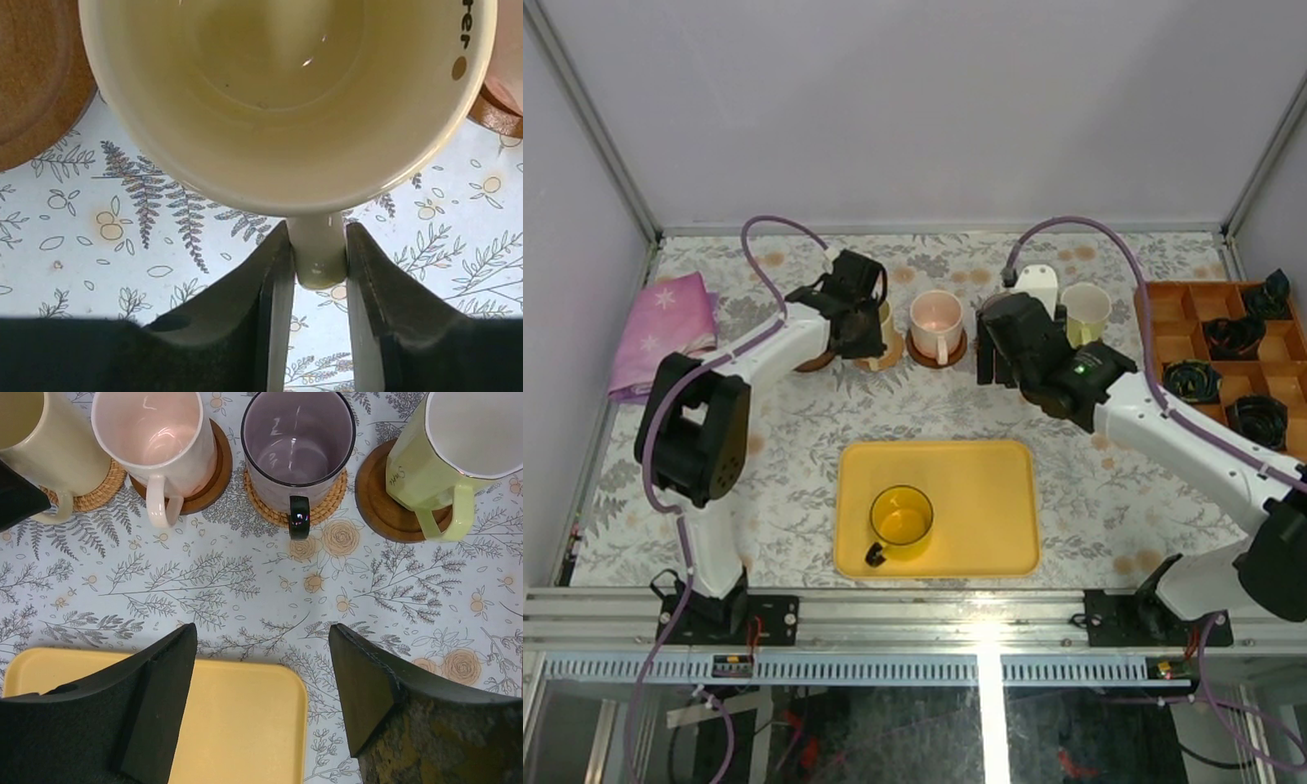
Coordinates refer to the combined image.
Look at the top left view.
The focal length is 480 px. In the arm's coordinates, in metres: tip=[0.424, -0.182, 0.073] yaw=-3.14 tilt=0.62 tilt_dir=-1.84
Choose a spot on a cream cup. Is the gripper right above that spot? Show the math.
Cream cup: at (285, 30)
Where the gripper would land: (318, 231)
Offset right in the image ≈ -0.007 m
Offset up in the image ≈ 0.060 m
Image right, in the arm's axes = (cos(yaw), sin(yaw)) = (cos(-3.14), sin(-3.14)) = (-1.000, -0.002)
Image up, in the arm's axes = (-sin(yaw), cos(yaw)) = (0.002, -1.000)
Move = offset right × image right + offset up × image up = -0.007 × (-1.000, -0.002) + 0.060 × (0.002, -1.000) = (0.007, -0.060) m
Target = tip + move = (0.424, -0.182) + (0.007, -0.060) = (0.431, -0.242) m
Length of the move = √(0.007² + (-0.060)²) = 0.060 m
Lined up (within 0.02 m)? 0.060 ≥ 0.02, so no
